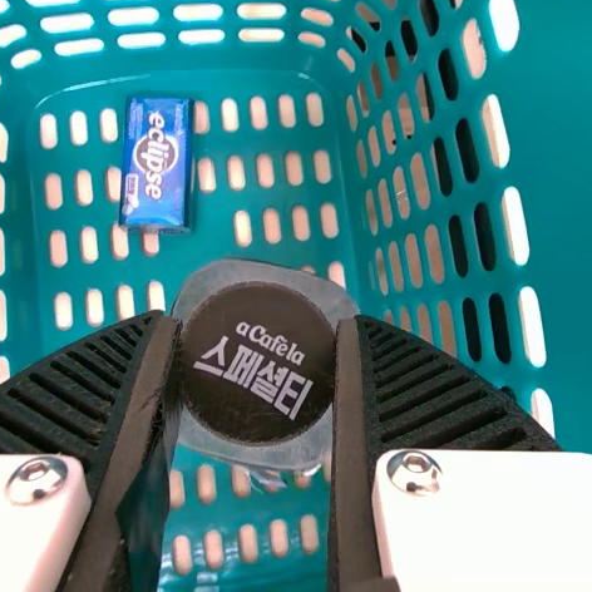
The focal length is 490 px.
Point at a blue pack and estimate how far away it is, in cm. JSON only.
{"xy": [158, 134], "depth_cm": 27.4}
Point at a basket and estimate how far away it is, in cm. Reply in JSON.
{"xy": [470, 158], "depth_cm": 18.2}
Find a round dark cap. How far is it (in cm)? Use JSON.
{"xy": [259, 344], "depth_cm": 11.3}
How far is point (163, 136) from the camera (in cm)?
27.4
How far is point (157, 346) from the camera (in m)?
0.107
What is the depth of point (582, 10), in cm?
12.5
